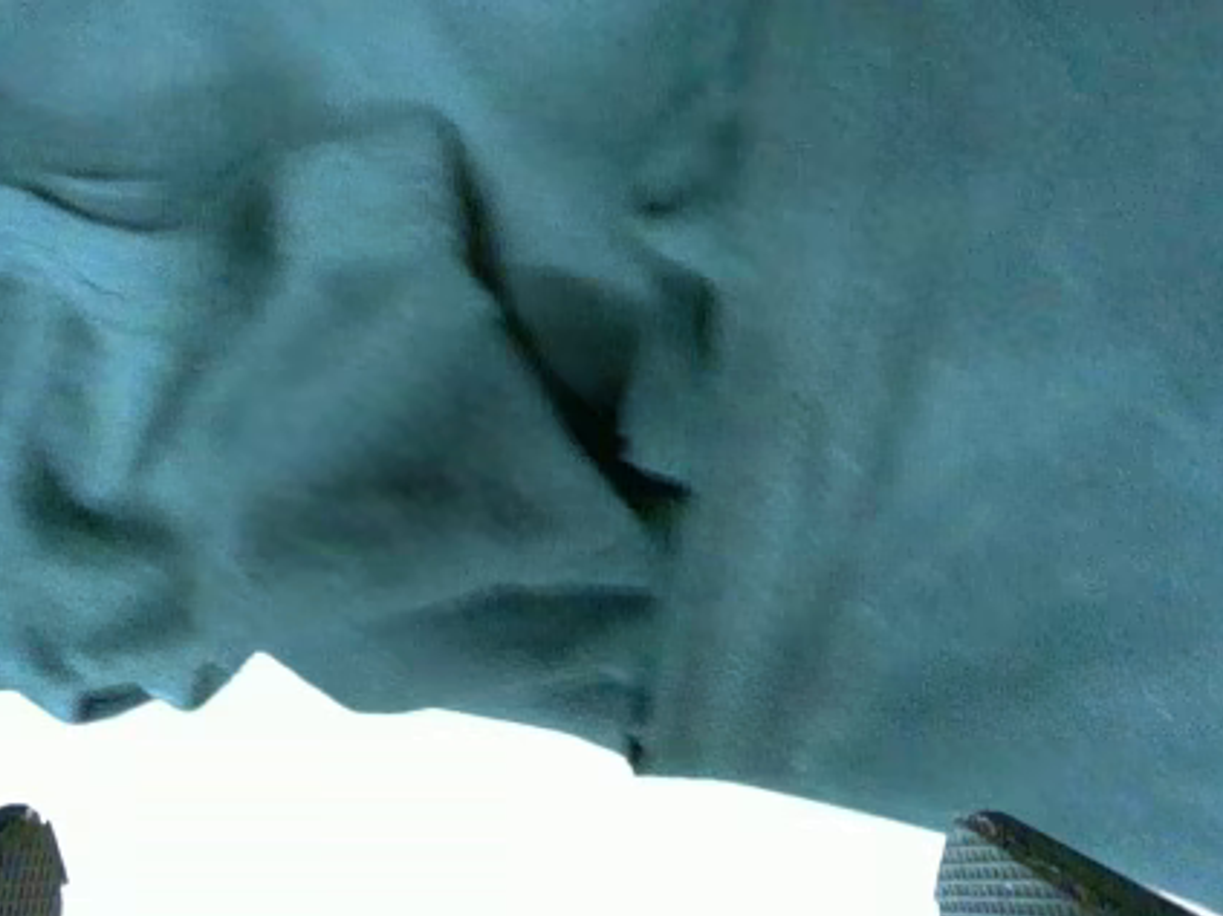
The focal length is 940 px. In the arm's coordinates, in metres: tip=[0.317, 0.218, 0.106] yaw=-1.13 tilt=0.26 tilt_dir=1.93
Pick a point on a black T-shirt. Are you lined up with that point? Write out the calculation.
Black T-shirt: at (747, 388)
Where the gripper would land: (641, 476)
Error right in the picture ≈ 0.019 m
Error up in the picture ≈ 0.020 m
Picture right, in the arm's axes = (cos(yaw), sin(yaw)) = (cos(-1.13), sin(-1.13)) = (0.427, -0.904)
Picture up, in the arm's axes = (-sin(yaw), cos(yaw)) = (0.904, 0.427)
Move = error right × picture right + error up × picture up = 0.019 × (0.427, -0.904) + 0.020 × (0.904, 0.427) = (0.026, -0.009) m
Target = tip + move = (0.317, 0.218) + (0.026, -0.009) = (0.343, 0.209) m
Distance to move = √(0.026² + (-0.009)²) = 0.028 m
Lined up (within 0.02 m)? 0.028 ≥ 0.02, so no
